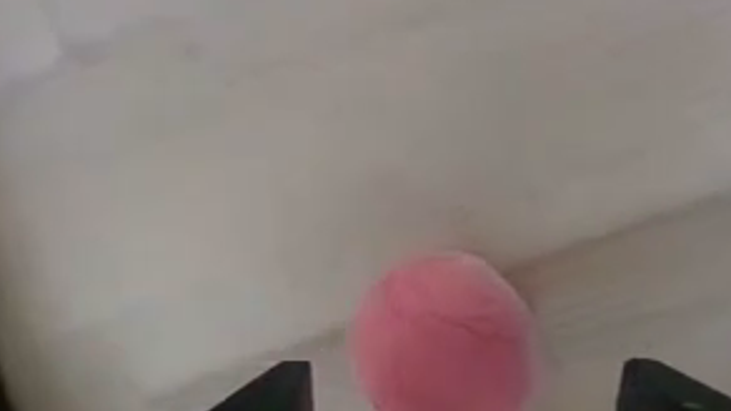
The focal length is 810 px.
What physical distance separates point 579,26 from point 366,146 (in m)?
0.041

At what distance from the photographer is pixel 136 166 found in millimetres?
155

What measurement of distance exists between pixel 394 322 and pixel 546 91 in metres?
0.046

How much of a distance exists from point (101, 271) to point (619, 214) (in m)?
0.098

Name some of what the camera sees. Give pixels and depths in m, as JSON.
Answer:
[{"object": "small pink-red berry", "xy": [441, 352], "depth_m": 0.124}]

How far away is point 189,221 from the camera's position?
15.4 cm

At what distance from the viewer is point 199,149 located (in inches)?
5.98

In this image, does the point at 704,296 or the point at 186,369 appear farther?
the point at 186,369

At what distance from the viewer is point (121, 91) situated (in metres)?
0.154

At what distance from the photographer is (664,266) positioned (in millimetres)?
136

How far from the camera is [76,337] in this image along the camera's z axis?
0.531 ft

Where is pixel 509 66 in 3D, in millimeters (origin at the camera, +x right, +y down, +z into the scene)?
(24, -23, 138)

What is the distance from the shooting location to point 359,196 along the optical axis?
14.6cm

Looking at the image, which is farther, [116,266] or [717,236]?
[116,266]

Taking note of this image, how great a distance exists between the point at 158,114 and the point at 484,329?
73 millimetres

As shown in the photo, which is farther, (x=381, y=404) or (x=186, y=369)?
(x=186, y=369)

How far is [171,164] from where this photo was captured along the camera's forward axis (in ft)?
0.503

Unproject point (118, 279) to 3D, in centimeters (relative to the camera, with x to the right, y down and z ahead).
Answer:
(-4.8, 1.5, 15.8)
